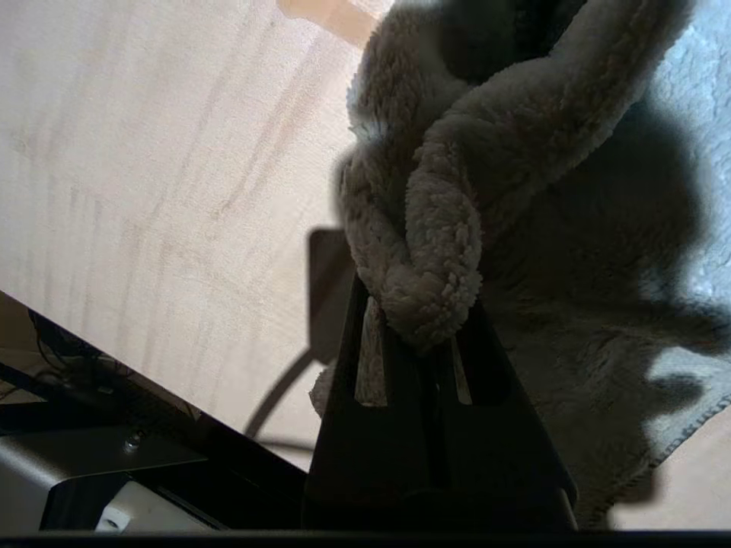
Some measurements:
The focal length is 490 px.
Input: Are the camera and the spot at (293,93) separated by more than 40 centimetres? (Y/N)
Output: N
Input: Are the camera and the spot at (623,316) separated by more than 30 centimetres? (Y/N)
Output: N
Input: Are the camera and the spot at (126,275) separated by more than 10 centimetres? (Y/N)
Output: Y
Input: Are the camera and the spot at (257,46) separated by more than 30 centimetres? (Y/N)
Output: N
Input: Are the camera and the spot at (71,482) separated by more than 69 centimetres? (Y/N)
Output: N
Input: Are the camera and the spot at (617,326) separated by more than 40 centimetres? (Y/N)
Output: N
